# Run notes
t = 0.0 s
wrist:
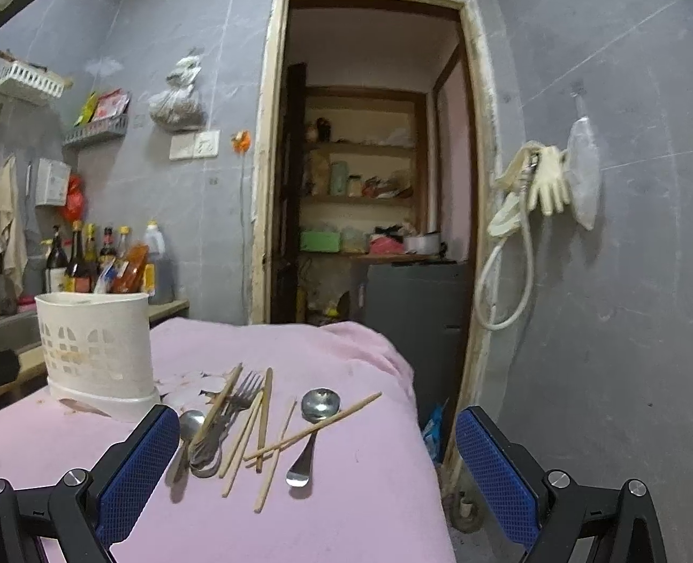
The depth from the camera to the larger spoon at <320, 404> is 33.1 cm.
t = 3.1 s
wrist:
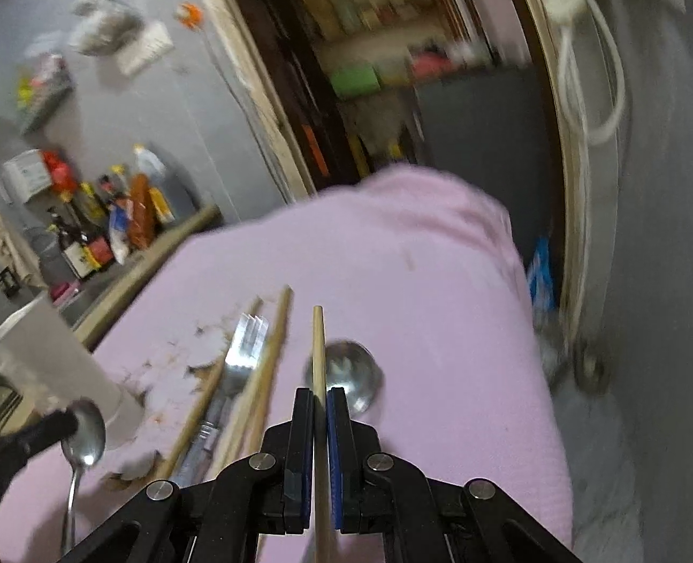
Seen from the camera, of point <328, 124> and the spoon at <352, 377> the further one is point <328, 124>.
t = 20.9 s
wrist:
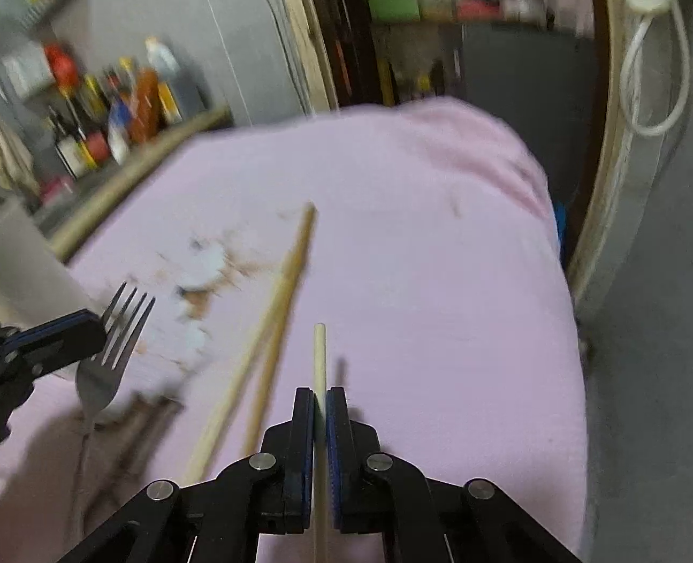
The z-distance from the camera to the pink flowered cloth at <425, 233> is 21.6 cm.
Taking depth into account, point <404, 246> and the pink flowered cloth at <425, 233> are 1.8 cm apart.
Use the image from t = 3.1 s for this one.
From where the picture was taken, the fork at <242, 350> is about 25.4 cm away.
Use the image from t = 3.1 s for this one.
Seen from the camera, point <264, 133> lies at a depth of 71.9 cm.
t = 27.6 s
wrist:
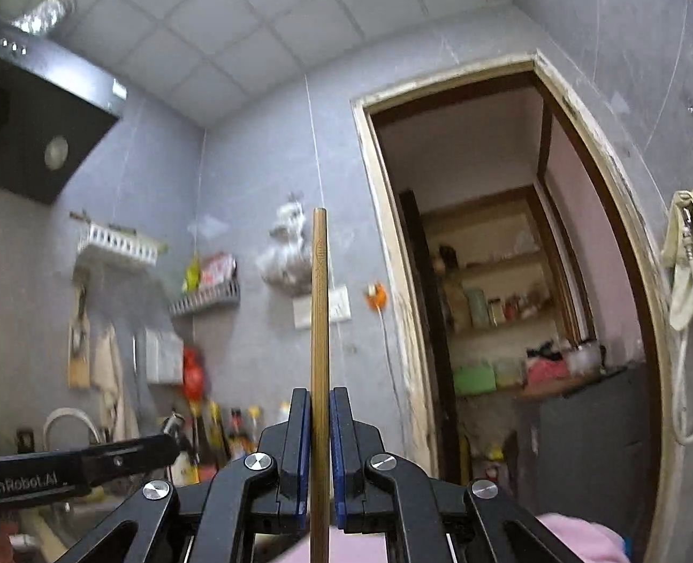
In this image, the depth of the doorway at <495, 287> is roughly 202.1 cm.
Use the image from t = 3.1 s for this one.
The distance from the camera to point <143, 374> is 26.8 cm.
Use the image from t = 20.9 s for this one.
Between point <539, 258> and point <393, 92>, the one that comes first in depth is point <539, 258>.
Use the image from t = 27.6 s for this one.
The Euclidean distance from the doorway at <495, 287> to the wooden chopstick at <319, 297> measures 211.4 cm.
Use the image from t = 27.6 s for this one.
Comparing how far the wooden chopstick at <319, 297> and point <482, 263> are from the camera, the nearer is the wooden chopstick at <319, 297>.
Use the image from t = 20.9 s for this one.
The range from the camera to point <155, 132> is 64.3 cm.
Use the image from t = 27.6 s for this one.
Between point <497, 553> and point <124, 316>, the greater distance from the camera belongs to point <124, 316>.
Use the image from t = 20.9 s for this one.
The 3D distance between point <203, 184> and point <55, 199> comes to 69.5 cm.
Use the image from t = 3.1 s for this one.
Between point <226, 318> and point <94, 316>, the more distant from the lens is point <94, 316>.
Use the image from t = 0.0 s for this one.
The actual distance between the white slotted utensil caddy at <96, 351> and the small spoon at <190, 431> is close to 13.3 cm.
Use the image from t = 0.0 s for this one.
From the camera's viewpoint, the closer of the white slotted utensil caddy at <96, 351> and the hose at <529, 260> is the white slotted utensil caddy.
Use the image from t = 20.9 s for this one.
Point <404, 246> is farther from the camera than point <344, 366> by 5.4 cm.
